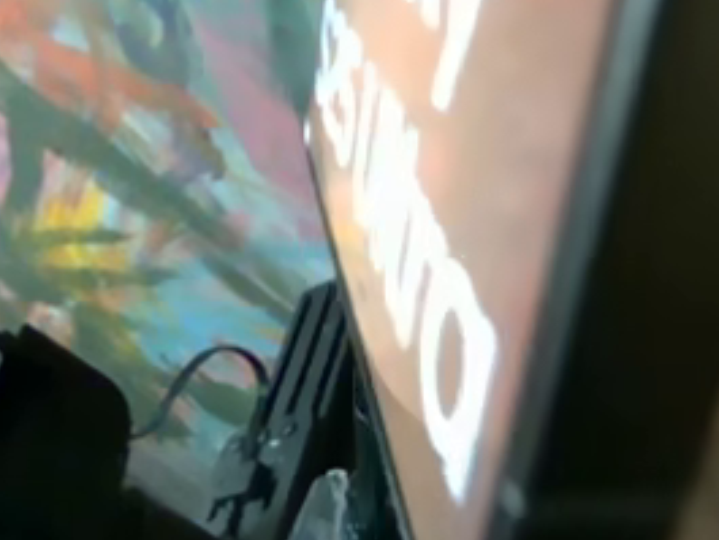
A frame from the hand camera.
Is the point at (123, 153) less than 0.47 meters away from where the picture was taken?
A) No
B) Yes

A

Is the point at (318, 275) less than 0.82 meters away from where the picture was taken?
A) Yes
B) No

B

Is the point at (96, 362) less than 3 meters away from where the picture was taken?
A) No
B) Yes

B

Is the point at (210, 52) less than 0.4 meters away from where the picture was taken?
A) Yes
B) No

B

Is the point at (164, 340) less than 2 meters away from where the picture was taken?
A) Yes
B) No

A

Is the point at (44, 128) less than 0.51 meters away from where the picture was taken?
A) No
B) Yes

A

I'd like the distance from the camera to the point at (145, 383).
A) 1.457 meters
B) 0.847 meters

A

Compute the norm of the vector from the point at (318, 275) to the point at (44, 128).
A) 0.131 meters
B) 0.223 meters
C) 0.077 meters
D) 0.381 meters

D

